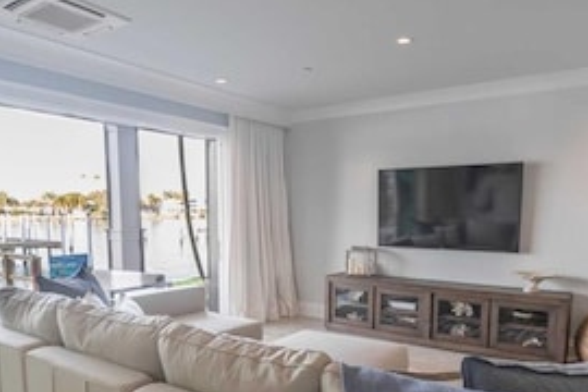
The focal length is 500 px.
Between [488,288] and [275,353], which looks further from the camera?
[488,288]

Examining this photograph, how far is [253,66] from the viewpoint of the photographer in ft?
13.2

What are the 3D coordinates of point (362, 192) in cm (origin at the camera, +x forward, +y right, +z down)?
(527, 74, 2)

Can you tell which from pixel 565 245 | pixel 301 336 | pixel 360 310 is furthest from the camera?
pixel 360 310

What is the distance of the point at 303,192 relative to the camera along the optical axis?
18.8 feet

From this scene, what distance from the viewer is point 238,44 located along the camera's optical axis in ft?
11.6

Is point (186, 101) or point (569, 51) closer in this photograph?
point (569, 51)

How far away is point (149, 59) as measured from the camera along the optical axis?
3.84m

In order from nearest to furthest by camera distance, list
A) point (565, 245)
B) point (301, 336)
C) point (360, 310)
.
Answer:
point (301, 336) → point (565, 245) → point (360, 310)

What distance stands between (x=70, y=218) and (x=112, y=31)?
242 centimetres

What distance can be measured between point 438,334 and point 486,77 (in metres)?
2.26

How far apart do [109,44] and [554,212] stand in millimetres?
3665

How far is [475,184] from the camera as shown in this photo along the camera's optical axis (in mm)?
4467

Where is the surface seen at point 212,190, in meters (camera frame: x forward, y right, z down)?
(5.41, -0.86, 0.00)

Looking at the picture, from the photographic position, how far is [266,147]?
5586 mm

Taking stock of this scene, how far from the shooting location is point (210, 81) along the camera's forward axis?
14.7 ft

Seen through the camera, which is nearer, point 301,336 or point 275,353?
point 275,353

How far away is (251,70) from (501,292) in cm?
275

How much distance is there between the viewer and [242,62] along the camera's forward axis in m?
3.92

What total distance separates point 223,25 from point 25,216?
10.1 ft

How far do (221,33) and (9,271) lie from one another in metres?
2.75

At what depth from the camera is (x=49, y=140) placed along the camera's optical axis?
469 centimetres

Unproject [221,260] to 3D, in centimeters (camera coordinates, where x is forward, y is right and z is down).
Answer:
(533, -77, 74)
